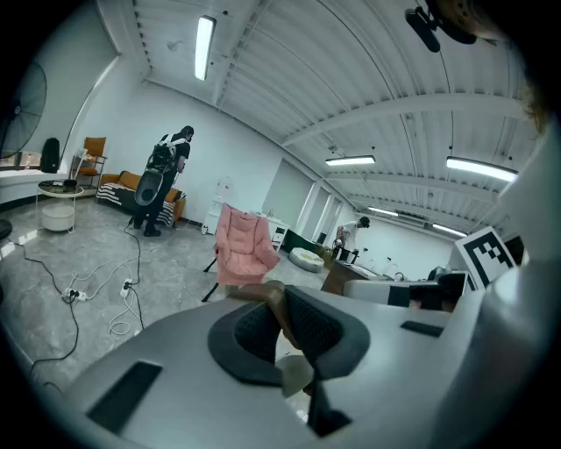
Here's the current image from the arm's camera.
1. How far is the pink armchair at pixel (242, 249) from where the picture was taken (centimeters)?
Roughly 142.9 cm
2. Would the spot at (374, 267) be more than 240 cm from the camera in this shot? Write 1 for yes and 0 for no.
1
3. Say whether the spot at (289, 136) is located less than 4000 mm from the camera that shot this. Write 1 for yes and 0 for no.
1
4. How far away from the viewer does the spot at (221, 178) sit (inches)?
Roughly 102.0 in
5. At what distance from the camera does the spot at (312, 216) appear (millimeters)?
Roughly 4595 mm
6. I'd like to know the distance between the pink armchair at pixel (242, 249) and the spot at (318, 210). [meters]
Roughly 3.817 m
